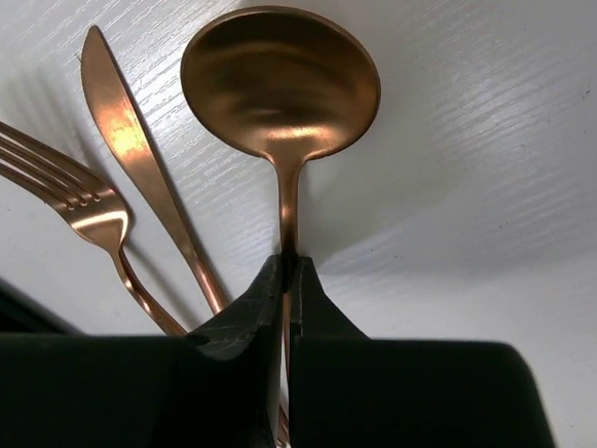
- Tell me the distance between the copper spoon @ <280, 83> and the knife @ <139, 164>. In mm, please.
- 56 mm.
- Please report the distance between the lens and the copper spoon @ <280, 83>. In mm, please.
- 105 mm.
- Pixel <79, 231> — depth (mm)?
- 149 mm.
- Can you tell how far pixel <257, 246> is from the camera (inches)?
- 5.8 in.
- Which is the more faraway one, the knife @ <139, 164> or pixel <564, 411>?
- Pixel <564, 411>.
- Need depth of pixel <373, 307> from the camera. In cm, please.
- 16.0 cm.
